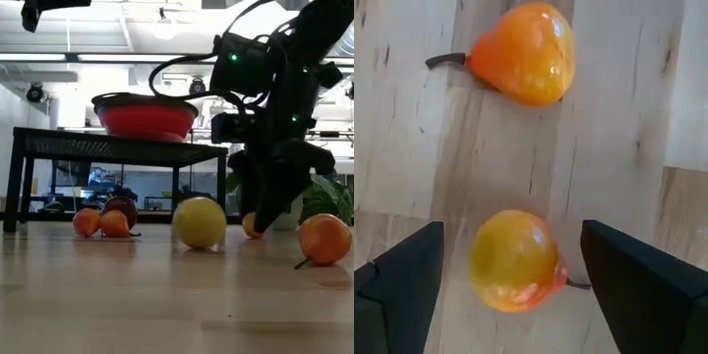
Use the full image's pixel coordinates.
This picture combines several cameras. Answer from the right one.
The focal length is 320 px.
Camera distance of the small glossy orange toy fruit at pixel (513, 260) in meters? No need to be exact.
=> around 0.10 m
